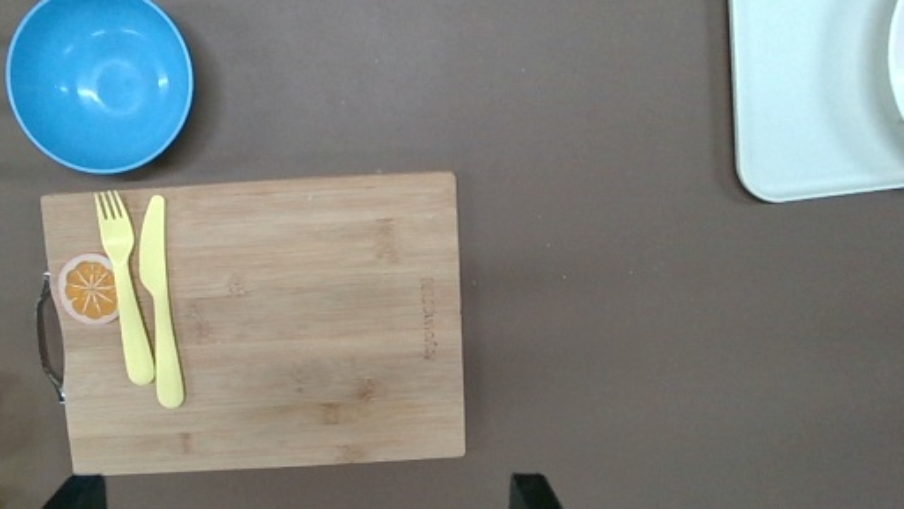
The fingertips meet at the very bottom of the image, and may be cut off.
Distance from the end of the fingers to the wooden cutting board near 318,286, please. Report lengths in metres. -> 0.384 m
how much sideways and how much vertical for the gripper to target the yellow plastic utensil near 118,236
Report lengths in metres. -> 0.175 m left, then 0.025 m up
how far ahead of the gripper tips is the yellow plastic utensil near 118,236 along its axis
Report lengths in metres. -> 0.377 m
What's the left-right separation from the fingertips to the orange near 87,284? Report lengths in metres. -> 0.203 m left
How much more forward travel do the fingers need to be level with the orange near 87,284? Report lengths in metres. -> 0.380 m
